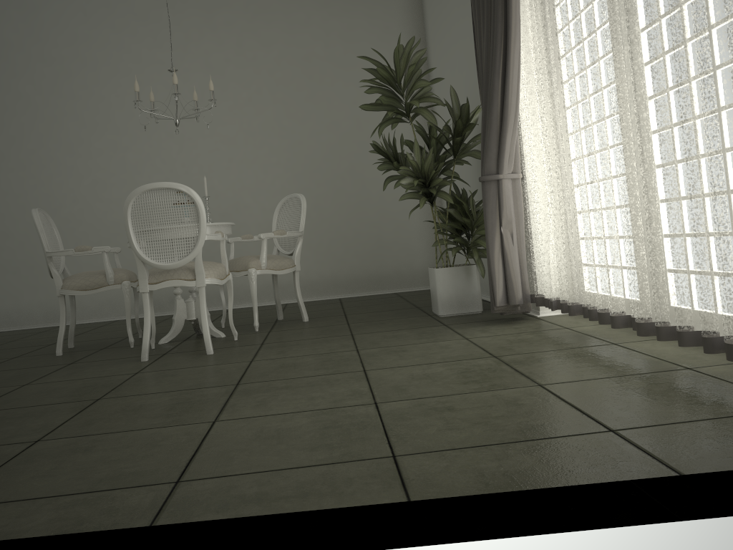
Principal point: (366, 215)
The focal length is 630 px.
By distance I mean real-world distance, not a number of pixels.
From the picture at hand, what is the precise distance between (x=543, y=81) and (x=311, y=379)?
205cm

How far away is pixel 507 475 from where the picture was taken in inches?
60.0

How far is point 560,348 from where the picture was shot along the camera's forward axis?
303 centimetres

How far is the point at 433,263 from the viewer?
717 cm

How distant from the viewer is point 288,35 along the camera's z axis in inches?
283

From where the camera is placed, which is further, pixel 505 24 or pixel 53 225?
pixel 53 225

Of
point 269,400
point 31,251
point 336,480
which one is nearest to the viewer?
point 336,480

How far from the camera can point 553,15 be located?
10.9ft

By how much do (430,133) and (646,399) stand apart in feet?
10.8

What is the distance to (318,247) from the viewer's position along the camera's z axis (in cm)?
709

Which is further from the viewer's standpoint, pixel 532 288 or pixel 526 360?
pixel 532 288

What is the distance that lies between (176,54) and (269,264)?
134 inches

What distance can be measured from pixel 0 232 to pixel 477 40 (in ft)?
18.3

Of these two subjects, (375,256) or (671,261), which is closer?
(671,261)

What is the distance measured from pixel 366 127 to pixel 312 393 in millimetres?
4942

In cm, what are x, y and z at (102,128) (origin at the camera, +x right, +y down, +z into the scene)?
(-292, -96, 699)

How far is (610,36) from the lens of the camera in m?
2.68

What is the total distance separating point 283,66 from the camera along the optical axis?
7164 millimetres

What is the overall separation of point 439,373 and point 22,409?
182 centimetres

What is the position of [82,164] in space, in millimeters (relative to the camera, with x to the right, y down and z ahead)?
(-3124, -560, 6955)

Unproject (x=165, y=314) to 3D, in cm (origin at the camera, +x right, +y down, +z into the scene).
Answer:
(-220, 109, 693)

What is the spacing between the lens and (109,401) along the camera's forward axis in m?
2.77

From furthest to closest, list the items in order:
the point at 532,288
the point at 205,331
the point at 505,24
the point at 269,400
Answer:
1. the point at 532,288
2. the point at 205,331
3. the point at 505,24
4. the point at 269,400
